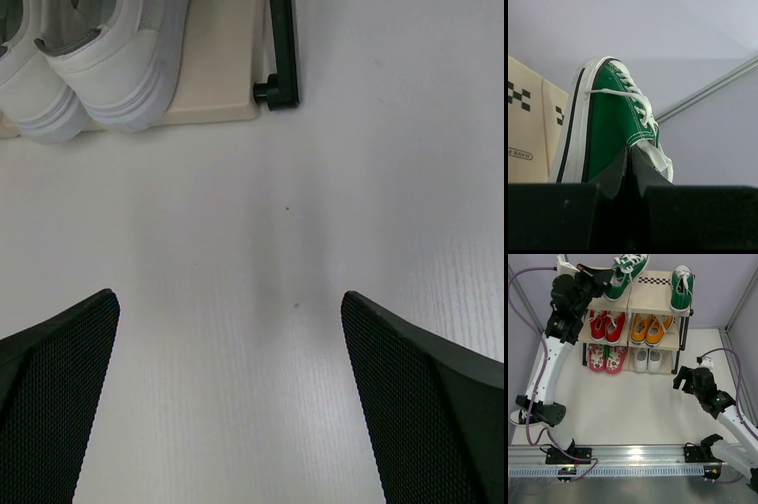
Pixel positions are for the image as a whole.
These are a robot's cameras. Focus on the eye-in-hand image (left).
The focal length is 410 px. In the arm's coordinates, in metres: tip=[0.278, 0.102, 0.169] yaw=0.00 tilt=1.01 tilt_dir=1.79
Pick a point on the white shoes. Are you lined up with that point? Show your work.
White shoes: pixel (77, 63)
Spot straight below the gripper: (299, 298)
Offset right in the image ≈ -0.105 m
Offset up in the image ≈ 0.132 m
Image right, in the arm's axes = (cos(yaw), sin(yaw)) = (cos(0.00), sin(0.00)) = (1.000, 0.000)
Image up, in the arm's axes = (-sin(yaw), cos(yaw)) = (0.000, 1.000)
Move = offset right × image right + offset up × image up = -0.105 × (1.000, 0.000) + 0.132 × (0.000, 1.000) = (-0.105, 0.132) m
New position = tip + move = (0.278, 0.102) + (-0.105, 0.132) = (0.173, 0.234) m
Distance to move = √((-0.105)² + 0.132²) = 0.169 m
Lined up (within 0.02 m)? 0.169 ≥ 0.02, so no
